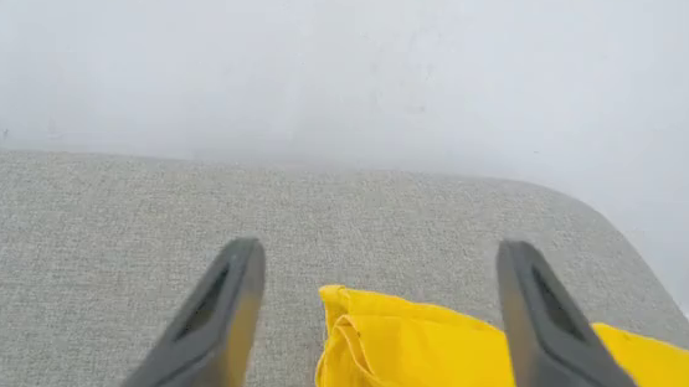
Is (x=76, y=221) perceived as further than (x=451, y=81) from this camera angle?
No

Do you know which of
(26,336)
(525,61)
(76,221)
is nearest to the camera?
(26,336)

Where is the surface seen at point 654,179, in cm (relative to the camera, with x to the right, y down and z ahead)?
(30.0, -1.4, 57.3)

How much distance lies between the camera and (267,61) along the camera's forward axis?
17.94 inches

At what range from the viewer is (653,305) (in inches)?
13.80

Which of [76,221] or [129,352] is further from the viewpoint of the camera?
[76,221]

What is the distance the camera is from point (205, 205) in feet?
1.14

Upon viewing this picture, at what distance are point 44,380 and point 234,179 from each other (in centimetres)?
16.3

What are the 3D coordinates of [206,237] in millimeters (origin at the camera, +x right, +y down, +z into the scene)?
(-71, 23, 323)

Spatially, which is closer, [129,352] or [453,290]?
[129,352]

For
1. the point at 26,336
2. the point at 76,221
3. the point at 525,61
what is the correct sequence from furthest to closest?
1. the point at 525,61
2. the point at 76,221
3. the point at 26,336

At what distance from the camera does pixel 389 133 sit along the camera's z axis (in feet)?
1.67

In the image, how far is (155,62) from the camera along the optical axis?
0.45 m

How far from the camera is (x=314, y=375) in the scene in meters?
0.26

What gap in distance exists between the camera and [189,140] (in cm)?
49.4

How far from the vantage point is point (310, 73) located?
46.5 cm

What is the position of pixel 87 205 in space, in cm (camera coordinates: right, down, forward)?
(-13.4, 0.6, 32.9)

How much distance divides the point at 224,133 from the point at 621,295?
313 mm

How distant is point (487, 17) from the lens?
448 mm

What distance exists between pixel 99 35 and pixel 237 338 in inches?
15.49

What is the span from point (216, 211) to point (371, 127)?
195 millimetres

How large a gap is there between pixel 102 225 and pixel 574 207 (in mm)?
304

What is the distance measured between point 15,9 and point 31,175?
13.8 centimetres
